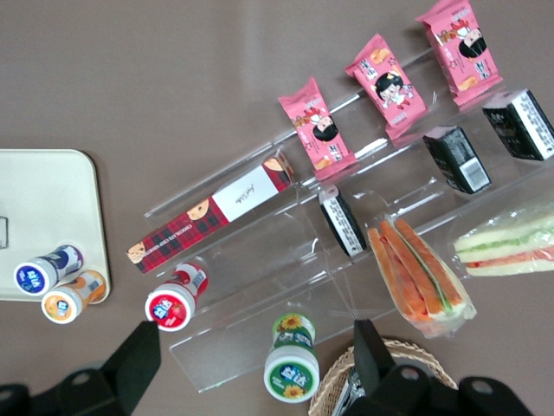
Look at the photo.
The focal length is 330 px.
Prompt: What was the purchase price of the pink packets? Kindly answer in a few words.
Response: The photo cannot reveal that.

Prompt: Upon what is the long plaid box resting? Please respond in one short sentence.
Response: The long plaid box is resting on the clear plastic stand.

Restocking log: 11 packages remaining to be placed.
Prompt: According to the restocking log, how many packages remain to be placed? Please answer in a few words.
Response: 11 packages.

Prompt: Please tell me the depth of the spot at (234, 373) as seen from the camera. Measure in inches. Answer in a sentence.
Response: The distance between the lens and the spot at (234, 373) is 19.1 in.

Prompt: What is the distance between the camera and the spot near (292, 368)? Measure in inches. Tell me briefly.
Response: The spot near (292, 368) sits 12.7 in from the camera.

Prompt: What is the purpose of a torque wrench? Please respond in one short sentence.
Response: A torque wrench tightens a fastener to a specified torque.

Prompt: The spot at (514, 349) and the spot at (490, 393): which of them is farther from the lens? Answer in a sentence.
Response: Comparing the spot at (490, 393) and the spot at (514, 349), the more distant object is the spot at (514, 349).

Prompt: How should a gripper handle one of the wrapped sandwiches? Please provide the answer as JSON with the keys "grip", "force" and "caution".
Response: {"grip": "hold across the broad sides", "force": "light", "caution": "avoid crushing the bread or tearing the wrapper"}

